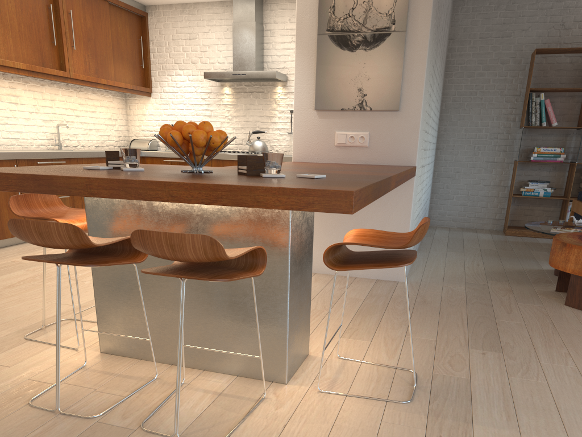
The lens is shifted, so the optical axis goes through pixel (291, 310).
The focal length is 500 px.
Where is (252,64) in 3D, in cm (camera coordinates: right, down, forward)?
(-49, -314, 630)

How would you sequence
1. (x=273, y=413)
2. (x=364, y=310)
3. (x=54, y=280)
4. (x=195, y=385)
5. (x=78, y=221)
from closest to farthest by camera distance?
(x=273, y=413), (x=195, y=385), (x=78, y=221), (x=364, y=310), (x=54, y=280)

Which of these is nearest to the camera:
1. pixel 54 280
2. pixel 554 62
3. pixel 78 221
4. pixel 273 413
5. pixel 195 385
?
pixel 273 413

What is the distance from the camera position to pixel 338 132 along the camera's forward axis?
3891mm

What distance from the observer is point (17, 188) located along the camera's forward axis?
6.32 ft

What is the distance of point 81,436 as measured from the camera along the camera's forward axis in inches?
72.7

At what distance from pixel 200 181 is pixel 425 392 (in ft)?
4.40

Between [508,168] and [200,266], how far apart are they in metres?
5.93

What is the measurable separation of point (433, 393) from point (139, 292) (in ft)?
4.78

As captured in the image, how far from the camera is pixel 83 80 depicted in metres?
5.86

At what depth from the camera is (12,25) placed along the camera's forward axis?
4.94 m

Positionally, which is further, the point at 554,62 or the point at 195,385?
the point at 554,62

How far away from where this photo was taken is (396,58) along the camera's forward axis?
360 centimetres

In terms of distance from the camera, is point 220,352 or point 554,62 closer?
point 220,352

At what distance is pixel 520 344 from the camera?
2834 millimetres

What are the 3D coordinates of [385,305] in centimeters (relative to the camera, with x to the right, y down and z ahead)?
(66, -4, 346)

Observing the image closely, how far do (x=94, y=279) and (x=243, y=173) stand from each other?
92cm

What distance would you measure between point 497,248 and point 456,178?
167 centimetres

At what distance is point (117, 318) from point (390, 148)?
2474mm

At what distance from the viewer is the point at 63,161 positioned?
550 cm

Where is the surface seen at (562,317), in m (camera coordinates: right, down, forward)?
(1.82, 0.04, 3.32)

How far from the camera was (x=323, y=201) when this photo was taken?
1575 mm

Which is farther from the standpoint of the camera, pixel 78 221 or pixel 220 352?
pixel 78 221
